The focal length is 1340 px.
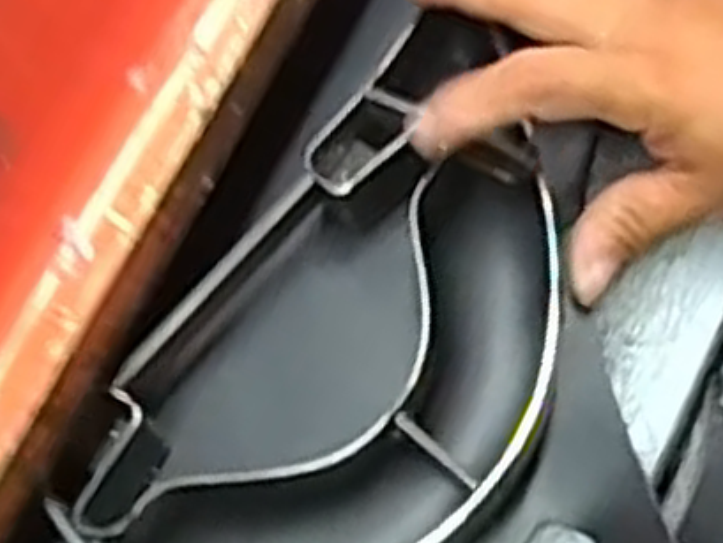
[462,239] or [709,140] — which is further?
[462,239]

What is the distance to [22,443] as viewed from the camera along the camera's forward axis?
1.239 feet

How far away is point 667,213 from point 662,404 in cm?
6.1

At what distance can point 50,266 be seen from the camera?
0.394 meters

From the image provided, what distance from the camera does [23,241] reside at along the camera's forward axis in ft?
1.271

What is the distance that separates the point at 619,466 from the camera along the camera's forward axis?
406mm

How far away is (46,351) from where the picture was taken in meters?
0.386

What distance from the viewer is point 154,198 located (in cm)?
40.2

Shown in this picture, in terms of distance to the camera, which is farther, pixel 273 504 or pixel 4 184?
pixel 273 504

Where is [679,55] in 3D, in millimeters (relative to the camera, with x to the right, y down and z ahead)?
(95, -65, 396)

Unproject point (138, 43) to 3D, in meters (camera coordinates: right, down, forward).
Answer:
(-0.066, -0.068, 0.404)

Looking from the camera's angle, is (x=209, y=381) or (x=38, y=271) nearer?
(x=38, y=271)

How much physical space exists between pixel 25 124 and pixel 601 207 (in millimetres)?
179

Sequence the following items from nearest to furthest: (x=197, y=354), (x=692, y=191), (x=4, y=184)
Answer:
(x=4, y=184) → (x=692, y=191) → (x=197, y=354)

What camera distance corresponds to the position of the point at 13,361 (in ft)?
1.269

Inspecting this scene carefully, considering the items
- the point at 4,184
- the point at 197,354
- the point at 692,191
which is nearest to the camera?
the point at 4,184

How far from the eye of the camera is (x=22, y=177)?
1.246 feet

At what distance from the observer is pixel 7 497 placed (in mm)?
386

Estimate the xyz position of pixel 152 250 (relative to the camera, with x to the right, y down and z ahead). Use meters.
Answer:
(-0.062, -0.006, 0.405)

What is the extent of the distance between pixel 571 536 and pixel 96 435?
0.494ft

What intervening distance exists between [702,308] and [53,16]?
0.720 ft

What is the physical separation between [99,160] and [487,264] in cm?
13.3

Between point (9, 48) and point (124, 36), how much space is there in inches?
2.08
